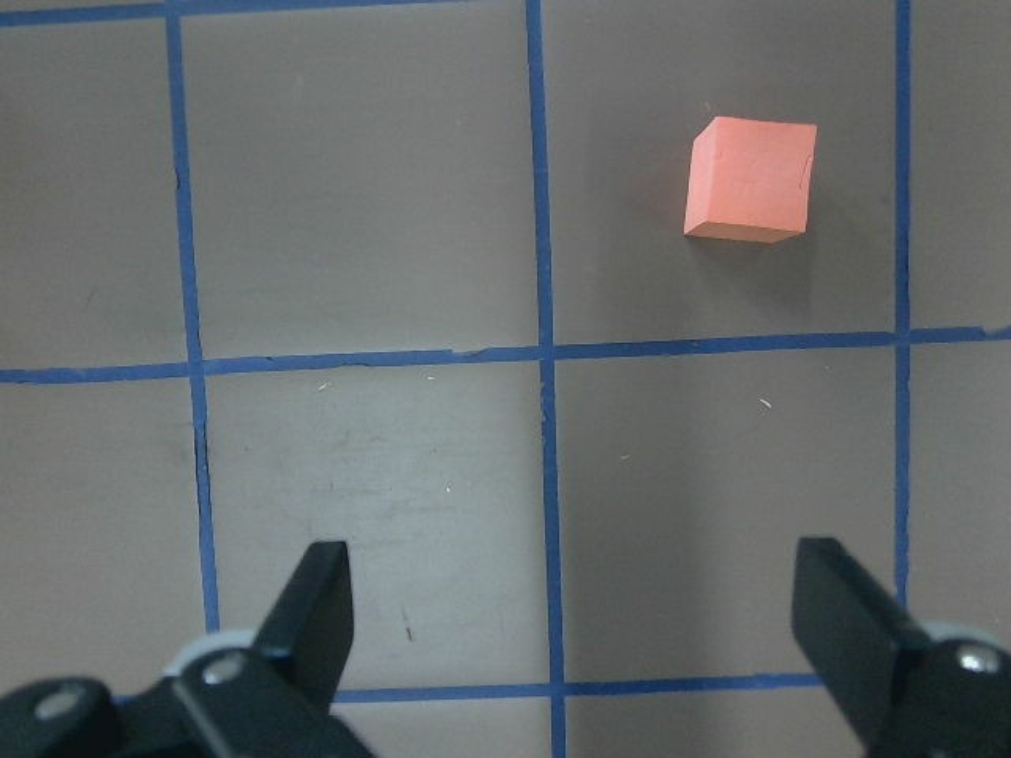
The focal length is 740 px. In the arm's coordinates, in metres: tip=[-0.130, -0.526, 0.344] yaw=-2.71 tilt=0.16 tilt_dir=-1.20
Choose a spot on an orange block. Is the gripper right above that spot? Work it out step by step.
Orange block: pixel (749, 182)
Spot straight below the gripper: (543, 409)
Offset right in the image: about 0.121 m
Offset up in the image: about 0.138 m
Image right, in the arm's axes = (cos(yaw), sin(yaw)) = (cos(-2.71), sin(-2.71)) = (-0.908, -0.418)
Image up, in the arm's axes = (-sin(yaw), cos(yaw)) = (0.418, -0.908)
Move = offset right * image right + offset up * image up = 0.121 * (-0.908, -0.418) + 0.138 * (0.418, -0.908) = (-0.052, -0.176) m
Goal = tip + move = (-0.130, -0.526) + (-0.052, -0.176) = (-0.182, -0.702) m
Length of the move = sqrt((-0.052)^2 + (-0.176)^2) = 0.184 m
Lined up (within 0.02 m)? 0.184 >= 0.02, so no
